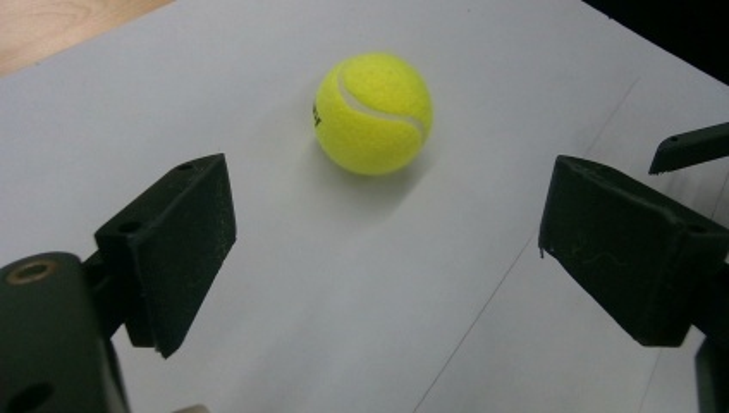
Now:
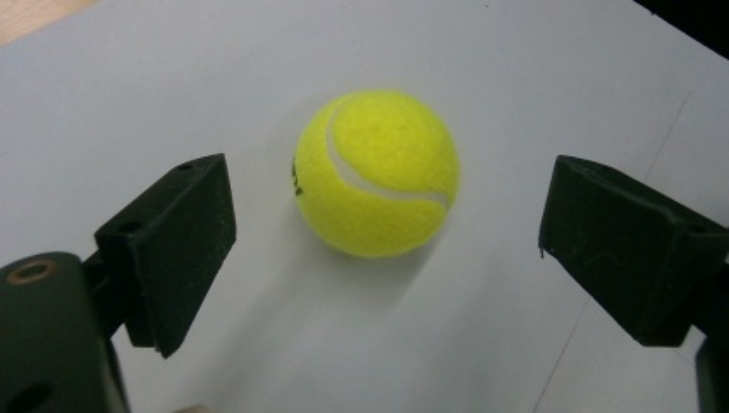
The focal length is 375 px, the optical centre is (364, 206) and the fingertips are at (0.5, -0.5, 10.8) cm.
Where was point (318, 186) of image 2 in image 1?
[332, 112]
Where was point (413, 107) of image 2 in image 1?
[398, 61]
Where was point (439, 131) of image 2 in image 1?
[415, 77]
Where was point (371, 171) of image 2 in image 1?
[367, 99]
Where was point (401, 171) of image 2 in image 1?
[388, 99]
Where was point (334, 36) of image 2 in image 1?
[344, 31]
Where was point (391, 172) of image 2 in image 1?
[381, 100]
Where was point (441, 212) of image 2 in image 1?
[417, 135]
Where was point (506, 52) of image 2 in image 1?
[483, 44]
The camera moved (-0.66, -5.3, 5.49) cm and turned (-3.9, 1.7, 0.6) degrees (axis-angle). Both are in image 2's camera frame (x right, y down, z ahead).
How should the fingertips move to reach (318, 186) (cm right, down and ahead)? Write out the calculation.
Same point in image 1: (332, 112)
Lens distortion: small
With the camera's turn undone = (332, 112) rotated by (3.9, -1.7, -0.6) degrees = (319, 84)
Disparity in y = 84 - 186 = -102 px
Pixels from centre = 84 - 206 = -122 px
Depth = (focal length * move down - pixels from centre * move ahead) / disparity = (375 * (-5.3) - (-122) * 5.49) / (-102) = (-1987.5 - (-669.78)) / (-102) = -1317.72 / (-102) = 12.9 cm
Right of the camera = (x - centre x) * depth / focal length = (318 - 364) * 12.9 / 375 = -1.6 cm
Down from the camera = (y - centre y) * depth / focal length = (186 - 206) * 12.9 / 375 = -0.7 cm
Offset = (right, down, depth) - fingertips = (-1.6, -0.7, 12.9) - (0.5, -0.5, 10.8) = (-2.1, -0.2, 2.1) cm
Would closing now pinch that exact spot? no
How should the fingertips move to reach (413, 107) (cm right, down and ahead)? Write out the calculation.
Same point in image 1: (398, 61)
Lens distortion: small
With the camera's turn undone = (398, 61) rotated by (3.9, -1.7, -0.6) degrees = (386, 31)
Disparity in y = 31 - 107 = -76 px
Pixels from centre = 31 - 206 = -175 px
Depth = (focal length * move down - pixels from centre * move ahead) / disparity = (375 * (-5.3) - (-175) * 5.49) / (-76) = (-1987.5 - (-960.75)) / (-76) = -1026.75 / (-76) = 13.5 cm
Right of the camera = (x - centre x) * depth / focal length = (413 - 364) * 13.5 / 375 = 1.8 cm
Down from the camera = (y - centre y) * depth / focal length = (107 - 206) * 13.5 / 375 = -3.6 cm
Offset = (right, down, depth) - fingertips = (1.8, -3.6, 13.5) - (0.5, -0.5, 10.8) = (1.3, -3.1, 2.7) cm
Would closing now pinch that exact spot? no
